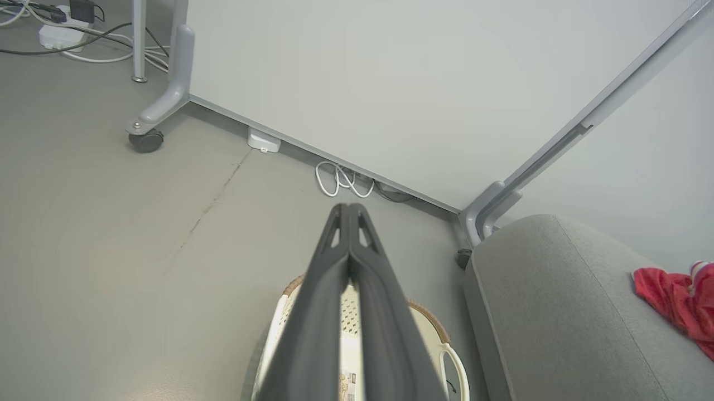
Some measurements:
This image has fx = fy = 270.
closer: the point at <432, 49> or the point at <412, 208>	the point at <432, 49>
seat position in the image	<551, 311>
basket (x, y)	<432, 329>
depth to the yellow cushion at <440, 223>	not visible
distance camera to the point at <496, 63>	25in
